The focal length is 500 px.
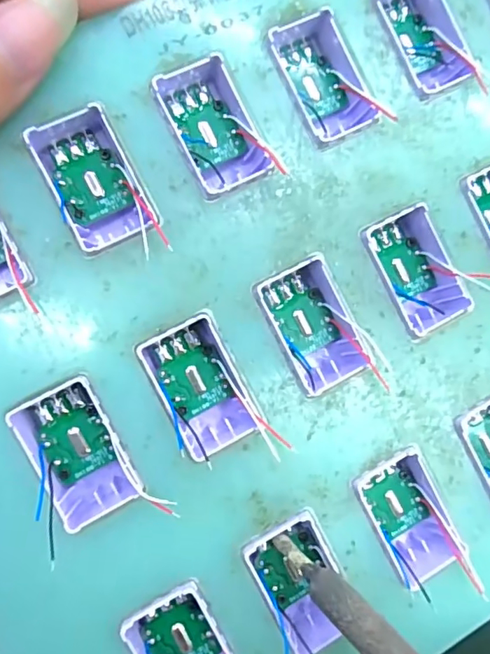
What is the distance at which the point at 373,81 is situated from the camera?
0.132 m

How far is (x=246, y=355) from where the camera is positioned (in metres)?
0.124

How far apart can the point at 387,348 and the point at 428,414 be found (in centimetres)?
2.0

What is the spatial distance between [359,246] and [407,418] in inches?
1.81

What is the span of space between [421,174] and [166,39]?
0.239 feet

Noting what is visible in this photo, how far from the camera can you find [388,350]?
13.1 cm

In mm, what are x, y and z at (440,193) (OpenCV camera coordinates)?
(52, -36, 135)

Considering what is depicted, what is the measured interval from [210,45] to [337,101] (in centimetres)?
3.7

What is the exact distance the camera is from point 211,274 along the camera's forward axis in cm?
12.3

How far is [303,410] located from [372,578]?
0.046 m

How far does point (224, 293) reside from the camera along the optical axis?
0.406 feet

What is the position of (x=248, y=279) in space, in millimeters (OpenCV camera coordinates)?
(1, -12, 125)

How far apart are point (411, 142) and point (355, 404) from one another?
0.071 metres

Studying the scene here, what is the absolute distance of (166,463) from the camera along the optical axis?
119mm

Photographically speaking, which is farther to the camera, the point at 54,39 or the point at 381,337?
the point at 381,337

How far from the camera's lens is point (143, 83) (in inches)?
4.79

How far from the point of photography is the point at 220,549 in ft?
0.399

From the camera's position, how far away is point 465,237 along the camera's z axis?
135 millimetres

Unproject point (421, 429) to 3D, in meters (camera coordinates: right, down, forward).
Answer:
(0.046, 0.027, 0.131)
